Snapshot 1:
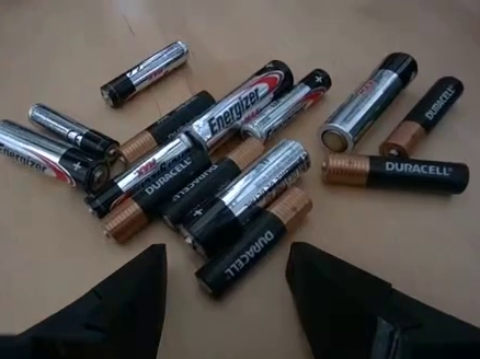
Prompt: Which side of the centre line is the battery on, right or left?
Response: Right.

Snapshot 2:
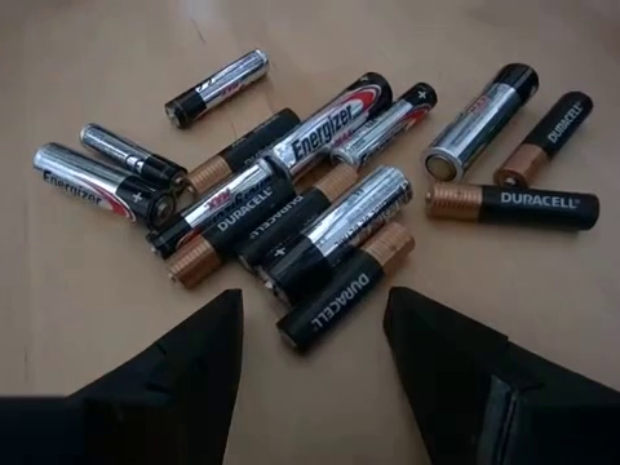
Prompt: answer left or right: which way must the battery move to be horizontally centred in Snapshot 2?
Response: Left.

